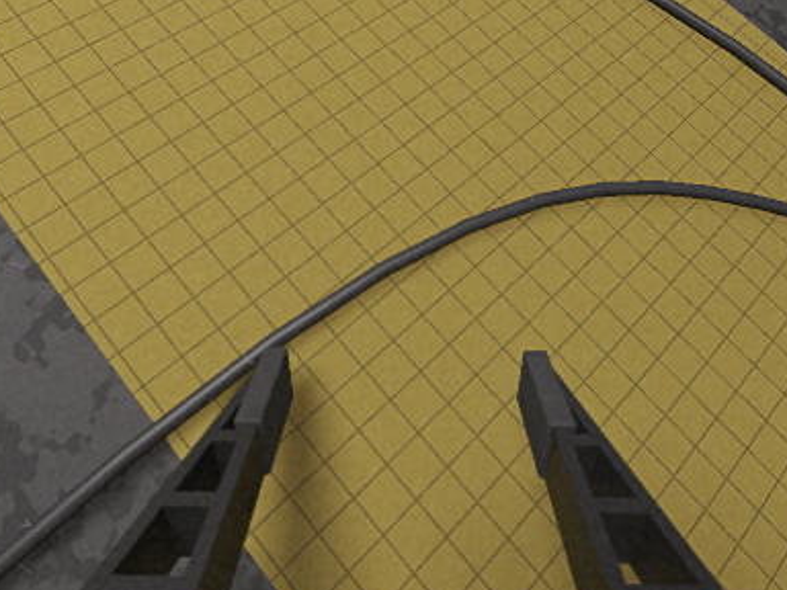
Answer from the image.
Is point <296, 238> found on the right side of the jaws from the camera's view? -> no
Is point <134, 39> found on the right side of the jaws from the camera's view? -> no
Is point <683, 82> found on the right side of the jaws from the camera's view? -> yes
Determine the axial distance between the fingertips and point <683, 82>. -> roughly 10.4 centimeters
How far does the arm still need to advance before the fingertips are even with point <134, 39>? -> roughly 8.0 centimeters
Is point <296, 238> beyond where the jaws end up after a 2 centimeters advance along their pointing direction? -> yes
